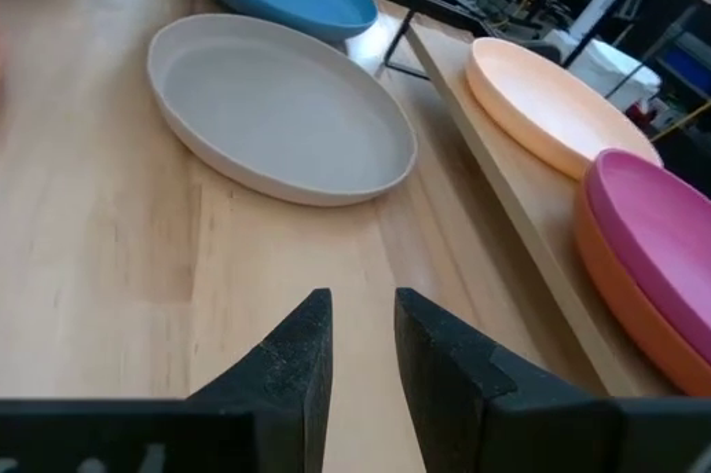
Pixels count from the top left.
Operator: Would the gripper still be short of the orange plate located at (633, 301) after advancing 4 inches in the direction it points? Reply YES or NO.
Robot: NO
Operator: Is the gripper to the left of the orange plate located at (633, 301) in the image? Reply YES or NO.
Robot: YES
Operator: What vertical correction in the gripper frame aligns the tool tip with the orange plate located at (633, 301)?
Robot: down by 1.7 inches
